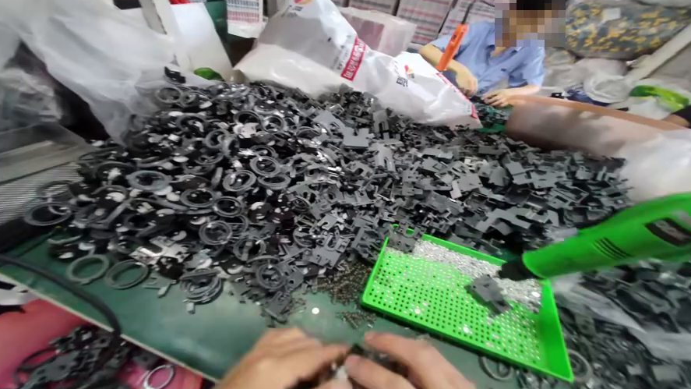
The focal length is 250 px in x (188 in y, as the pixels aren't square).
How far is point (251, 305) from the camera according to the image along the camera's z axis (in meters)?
0.33

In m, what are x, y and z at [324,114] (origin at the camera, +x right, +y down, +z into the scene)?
(-0.040, -0.204, 0.447)

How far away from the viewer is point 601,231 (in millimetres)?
183

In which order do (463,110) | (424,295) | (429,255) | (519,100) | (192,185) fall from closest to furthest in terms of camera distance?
(192,185), (424,295), (429,255), (519,100), (463,110)

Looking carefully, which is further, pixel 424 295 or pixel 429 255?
pixel 429 255

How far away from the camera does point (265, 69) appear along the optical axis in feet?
1.55

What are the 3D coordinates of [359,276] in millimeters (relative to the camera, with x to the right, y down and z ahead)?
(21, 146, 373)

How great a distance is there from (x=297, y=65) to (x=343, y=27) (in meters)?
0.22

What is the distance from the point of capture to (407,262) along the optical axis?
0.39 metres

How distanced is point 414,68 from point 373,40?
1.49 m

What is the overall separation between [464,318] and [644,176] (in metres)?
0.42

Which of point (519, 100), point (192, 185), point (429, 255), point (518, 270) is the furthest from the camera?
point (519, 100)

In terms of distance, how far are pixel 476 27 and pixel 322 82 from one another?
35.99 inches

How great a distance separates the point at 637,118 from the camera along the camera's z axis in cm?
39.5

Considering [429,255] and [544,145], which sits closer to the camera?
[429,255]

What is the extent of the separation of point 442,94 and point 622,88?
2.12 metres

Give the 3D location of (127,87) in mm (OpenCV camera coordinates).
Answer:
(-306, -200, 331)

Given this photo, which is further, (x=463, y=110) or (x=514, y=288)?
(x=463, y=110)

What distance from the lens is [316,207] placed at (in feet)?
1.18

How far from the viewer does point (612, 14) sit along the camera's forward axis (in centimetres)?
129.6

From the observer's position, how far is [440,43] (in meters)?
0.85

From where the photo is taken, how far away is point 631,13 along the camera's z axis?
1217mm

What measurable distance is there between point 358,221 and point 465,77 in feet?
2.91
